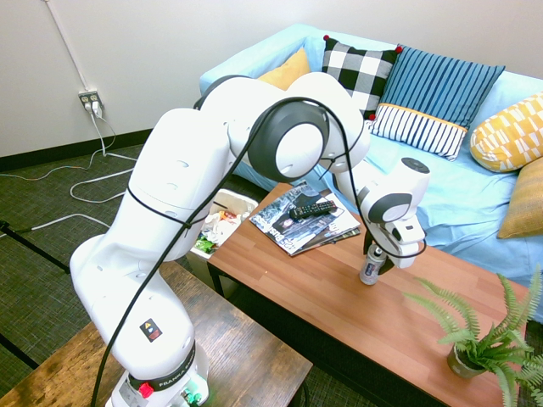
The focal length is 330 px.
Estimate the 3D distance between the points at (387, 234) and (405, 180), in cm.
19.2
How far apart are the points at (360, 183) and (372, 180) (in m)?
0.028
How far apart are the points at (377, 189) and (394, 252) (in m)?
0.211
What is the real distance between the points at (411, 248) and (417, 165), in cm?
20.1
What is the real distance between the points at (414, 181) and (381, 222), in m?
0.114
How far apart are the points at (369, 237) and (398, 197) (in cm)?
27.0
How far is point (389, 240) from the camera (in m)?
0.843
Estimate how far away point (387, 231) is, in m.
0.853
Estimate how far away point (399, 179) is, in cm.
71.5
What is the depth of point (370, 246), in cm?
96.9
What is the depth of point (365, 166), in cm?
76.5
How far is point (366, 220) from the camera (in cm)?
94.0
